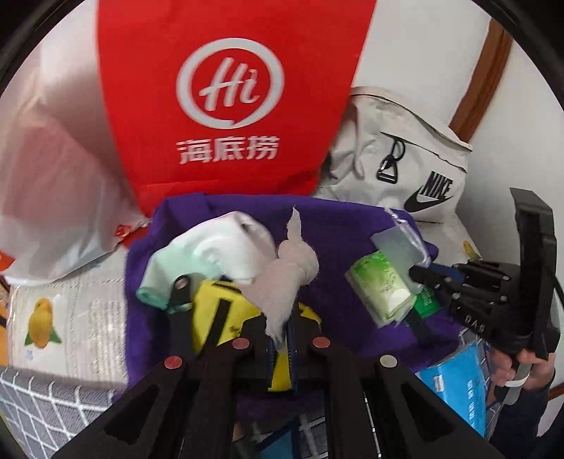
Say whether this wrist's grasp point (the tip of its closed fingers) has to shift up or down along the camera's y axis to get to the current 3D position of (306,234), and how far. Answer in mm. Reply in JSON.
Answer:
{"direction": "up", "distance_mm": 48}

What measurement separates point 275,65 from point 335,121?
0.291 feet

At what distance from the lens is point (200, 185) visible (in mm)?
217

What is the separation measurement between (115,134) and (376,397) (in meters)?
0.253

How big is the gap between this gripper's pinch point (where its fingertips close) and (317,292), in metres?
0.097

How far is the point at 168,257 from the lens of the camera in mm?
174

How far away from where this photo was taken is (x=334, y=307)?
21.2 cm

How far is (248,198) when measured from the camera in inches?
9.12

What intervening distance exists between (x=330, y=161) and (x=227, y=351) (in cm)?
27.1

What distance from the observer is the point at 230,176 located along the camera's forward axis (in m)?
0.218

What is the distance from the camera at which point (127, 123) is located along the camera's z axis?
0.434ft

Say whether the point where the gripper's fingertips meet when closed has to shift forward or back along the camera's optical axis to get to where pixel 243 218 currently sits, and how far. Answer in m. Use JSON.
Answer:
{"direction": "forward", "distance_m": 0.062}

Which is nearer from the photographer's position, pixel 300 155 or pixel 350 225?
pixel 300 155

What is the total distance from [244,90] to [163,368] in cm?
18.9

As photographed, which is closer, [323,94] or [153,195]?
[323,94]

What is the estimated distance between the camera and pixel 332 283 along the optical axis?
0.228m

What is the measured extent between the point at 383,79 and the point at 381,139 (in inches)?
6.75

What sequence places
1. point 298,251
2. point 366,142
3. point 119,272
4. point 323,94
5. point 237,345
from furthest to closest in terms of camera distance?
point 366,142
point 119,272
point 323,94
point 298,251
point 237,345

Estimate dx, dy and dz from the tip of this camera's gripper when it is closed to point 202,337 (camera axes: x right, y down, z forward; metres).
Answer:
(-0.058, 0.035, 0.018)

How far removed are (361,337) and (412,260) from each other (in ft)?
0.324

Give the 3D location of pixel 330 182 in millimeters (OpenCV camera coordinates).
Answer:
(79, -95, 312)

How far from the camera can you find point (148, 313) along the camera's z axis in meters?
0.144

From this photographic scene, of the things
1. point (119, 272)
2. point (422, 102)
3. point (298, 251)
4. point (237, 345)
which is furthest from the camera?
point (422, 102)

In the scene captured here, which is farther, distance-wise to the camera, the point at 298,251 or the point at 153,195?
the point at 153,195

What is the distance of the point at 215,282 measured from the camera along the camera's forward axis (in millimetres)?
172

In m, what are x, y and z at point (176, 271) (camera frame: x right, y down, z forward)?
(-0.088, 0.023, 0.173)

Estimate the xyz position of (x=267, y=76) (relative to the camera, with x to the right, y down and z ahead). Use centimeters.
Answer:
(-0.9, -13.5, 13.6)
